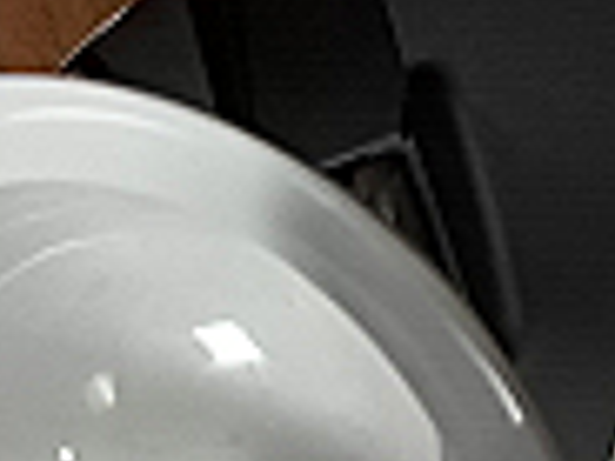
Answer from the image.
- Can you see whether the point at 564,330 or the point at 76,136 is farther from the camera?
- The point at 564,330
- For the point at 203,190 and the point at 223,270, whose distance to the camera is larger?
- The point at 223,270
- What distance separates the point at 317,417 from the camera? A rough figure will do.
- Approximately 157 mm
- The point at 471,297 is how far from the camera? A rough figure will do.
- Approximately 417 mm
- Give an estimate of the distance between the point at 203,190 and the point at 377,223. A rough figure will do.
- Approximately 36 mm
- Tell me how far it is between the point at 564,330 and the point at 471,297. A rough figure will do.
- Approximately 67 mm
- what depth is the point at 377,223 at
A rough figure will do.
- Approximately 116 mm
